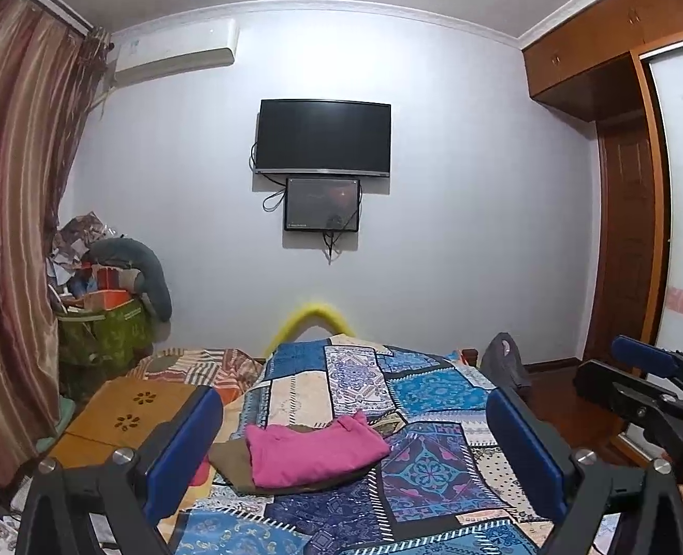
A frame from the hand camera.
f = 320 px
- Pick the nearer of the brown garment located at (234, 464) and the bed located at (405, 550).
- The bed.
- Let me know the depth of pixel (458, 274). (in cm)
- 187.6 centimeters.
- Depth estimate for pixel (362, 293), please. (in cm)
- 183.6 centimeters.
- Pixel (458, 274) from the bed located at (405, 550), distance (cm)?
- 175.2 centimeters.
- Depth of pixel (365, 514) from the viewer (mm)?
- 376 millimeters.
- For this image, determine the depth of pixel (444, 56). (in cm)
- 166.4 centimeters.
